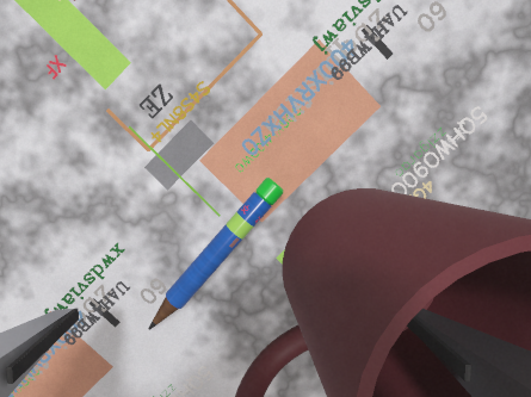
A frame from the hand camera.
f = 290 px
Give the two-axis move, ignoring depth, that centers the gripper on the pen @ <218, 248>. (Unit: centimeters)
left 0.8 cm / up 1.4 cm
Give the two-axis move, ignoring depth, that centers the gripper on the mug @ <377, 289>. (Unit: centimeters)
right 3.0 cm / up 2.4 cm
Give the two-axis move, ignoring depth, that centers the gripper on the point at <196, 266>. (Unit: centimeters)
left 1.8 cm / up 0.6 cm
Which way is the point at <123, 292> from the fingertips, left or right, and how far? (Unit: centimeters)
left 5.4 cm
What distance separates the mug @ <377, 289> from the camera? (Unit: centimeters)
roughly 6.3 cm
